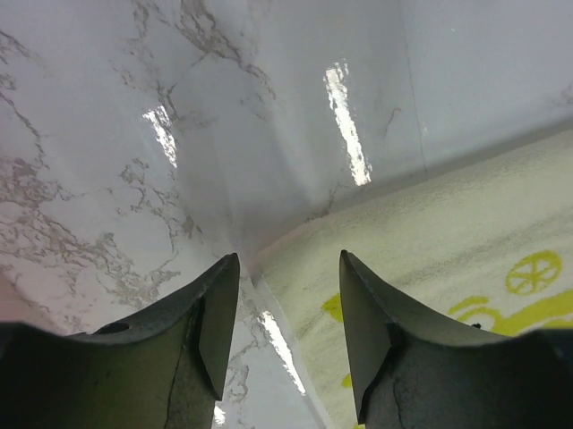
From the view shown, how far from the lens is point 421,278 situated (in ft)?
0.632

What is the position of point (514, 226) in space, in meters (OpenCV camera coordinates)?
(0.120, 0.006, 0.187)

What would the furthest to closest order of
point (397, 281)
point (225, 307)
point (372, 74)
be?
point (397, 281), point (372, 74), point (225, 307)

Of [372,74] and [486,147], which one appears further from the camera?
[486,147]

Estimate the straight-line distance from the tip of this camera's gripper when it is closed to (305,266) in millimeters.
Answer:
31

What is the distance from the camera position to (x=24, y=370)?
0.035 m

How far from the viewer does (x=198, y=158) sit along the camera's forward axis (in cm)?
14.4

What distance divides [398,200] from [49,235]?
0.516 feet

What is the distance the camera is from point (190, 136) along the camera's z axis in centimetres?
14.0

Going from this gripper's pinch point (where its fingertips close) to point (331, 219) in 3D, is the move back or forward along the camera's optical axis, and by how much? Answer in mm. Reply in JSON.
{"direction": "forward", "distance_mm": 19}

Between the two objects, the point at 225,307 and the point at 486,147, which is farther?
the point at 486,147

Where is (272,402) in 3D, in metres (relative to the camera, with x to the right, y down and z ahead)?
(-0.012, 0.121, 0.225)

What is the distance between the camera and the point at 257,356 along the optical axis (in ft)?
0.666

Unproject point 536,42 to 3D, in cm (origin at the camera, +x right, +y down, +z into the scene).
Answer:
(10.1, -7.2, 14.4)

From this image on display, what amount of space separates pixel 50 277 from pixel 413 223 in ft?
0.570

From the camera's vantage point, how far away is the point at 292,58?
0.433 ft

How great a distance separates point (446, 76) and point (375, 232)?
7.6cm

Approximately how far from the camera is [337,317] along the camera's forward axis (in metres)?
0.197

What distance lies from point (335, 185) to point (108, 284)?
11.6 cm

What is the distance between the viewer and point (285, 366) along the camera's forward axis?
8.32 inches

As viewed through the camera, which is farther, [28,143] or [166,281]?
[166,281]

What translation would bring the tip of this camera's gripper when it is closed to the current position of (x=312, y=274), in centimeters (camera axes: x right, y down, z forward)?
(1.3, 1.2, 3.2)

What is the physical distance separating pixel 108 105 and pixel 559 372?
0.478 feet

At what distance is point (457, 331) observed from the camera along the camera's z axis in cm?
6.9

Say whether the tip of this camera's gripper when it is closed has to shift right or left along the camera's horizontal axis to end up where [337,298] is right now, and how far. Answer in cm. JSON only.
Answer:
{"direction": "right", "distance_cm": 2.7}

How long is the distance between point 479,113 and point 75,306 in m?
0.208

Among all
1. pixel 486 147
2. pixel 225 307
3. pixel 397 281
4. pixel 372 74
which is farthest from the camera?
pixel 397 281
